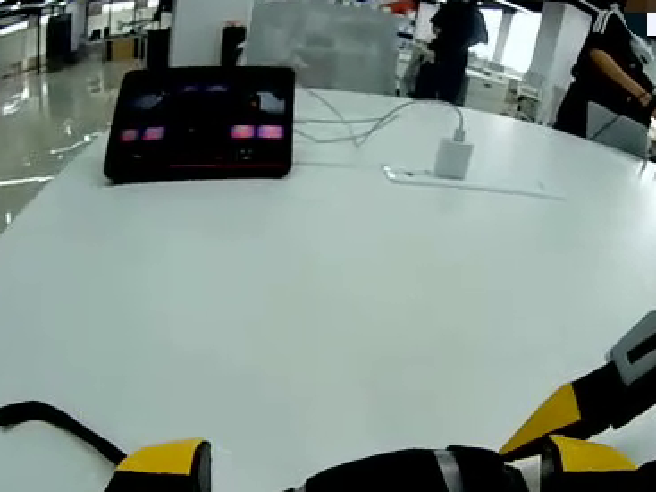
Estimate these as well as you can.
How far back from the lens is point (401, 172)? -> 19.4 inches.
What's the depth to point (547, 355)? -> 9.2 inches.
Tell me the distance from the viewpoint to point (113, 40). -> 158.4 inches.
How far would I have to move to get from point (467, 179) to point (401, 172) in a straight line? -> 3.9 inches.
